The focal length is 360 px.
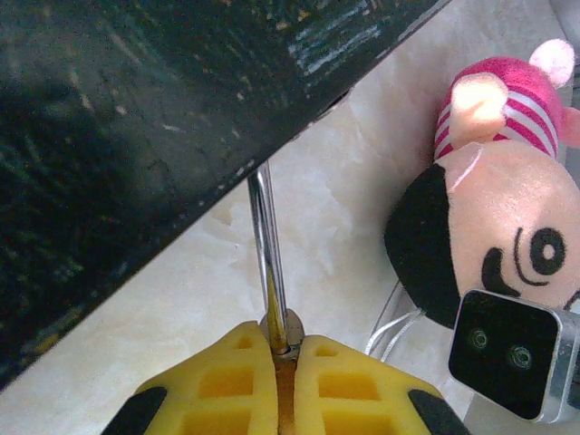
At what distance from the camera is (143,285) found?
12.6 cm

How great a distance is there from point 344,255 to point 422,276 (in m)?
0.041

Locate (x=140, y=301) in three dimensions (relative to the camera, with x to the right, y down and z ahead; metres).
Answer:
(-0.050, 0.029, 0.125)

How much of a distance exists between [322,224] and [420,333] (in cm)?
13.1

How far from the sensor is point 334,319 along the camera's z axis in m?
0.192

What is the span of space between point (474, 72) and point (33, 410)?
0.271m

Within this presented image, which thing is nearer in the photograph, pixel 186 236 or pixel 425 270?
pixel 186 236

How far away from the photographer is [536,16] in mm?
391

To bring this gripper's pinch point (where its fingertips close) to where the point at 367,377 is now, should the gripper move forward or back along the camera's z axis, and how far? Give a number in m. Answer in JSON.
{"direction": "back", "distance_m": 0.024}

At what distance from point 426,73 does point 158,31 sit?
245 millimetres

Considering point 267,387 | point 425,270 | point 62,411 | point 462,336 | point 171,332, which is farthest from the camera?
point 425,270

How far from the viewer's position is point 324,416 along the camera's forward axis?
57 mm

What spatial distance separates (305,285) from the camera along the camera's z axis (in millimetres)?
177

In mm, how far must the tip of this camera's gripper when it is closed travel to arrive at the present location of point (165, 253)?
62

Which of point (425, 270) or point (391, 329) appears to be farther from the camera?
point (391, 329)

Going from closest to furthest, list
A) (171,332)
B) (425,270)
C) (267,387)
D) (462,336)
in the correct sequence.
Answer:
(267,387) → (171,332) → (462,336) → (425,270)

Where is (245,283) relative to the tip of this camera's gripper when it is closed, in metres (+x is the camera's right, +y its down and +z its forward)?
(-0.018, -0.007, 0.060)

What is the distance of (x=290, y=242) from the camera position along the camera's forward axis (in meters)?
0.169

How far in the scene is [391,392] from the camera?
2.46 inches

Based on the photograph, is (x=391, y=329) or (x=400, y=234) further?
(x=391, y=329)

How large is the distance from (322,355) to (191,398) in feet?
0.098

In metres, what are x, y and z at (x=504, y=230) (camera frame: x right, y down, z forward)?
(0.095, 0.004, 0.152)

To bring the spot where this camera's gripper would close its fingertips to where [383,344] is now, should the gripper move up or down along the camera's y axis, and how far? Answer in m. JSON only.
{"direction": "down", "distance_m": 0.043}

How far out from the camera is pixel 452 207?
15.8 cm

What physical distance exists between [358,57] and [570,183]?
0.576 feet

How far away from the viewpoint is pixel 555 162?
0.180 meters

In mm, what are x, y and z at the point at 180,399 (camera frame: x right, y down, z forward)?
(-18, 30, 60)
